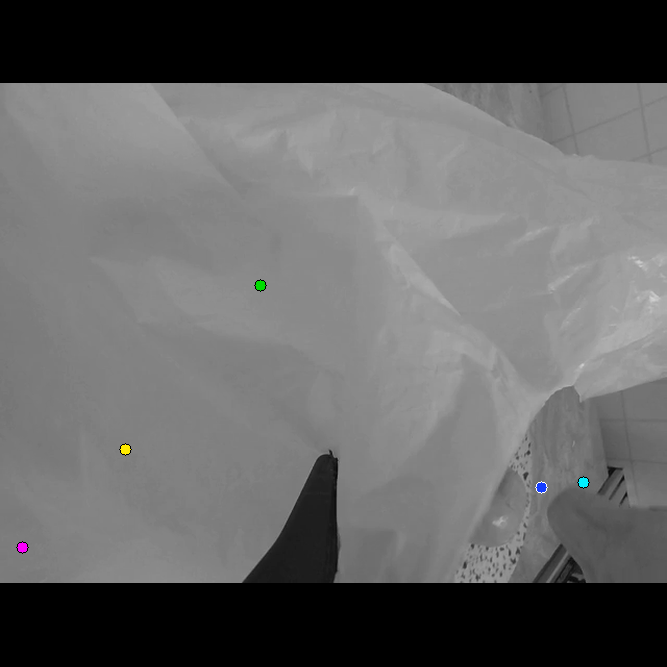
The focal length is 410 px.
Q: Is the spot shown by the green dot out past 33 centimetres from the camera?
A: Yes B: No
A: B
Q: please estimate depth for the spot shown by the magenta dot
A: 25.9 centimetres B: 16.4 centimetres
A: B
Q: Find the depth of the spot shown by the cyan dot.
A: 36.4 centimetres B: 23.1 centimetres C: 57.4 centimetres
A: C
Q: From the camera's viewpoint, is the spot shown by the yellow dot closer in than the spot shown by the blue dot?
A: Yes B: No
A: A
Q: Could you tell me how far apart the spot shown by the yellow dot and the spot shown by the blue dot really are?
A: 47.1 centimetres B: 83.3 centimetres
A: A
